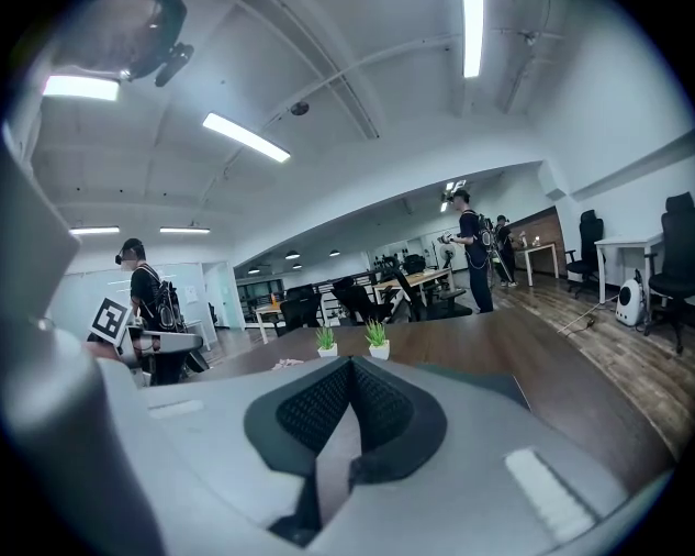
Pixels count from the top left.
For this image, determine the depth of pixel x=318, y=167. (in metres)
2.90
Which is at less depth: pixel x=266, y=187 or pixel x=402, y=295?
pixel x=266, y=187
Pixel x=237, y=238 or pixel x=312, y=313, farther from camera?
pixel x=237, y=238
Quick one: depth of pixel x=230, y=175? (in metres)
2.61
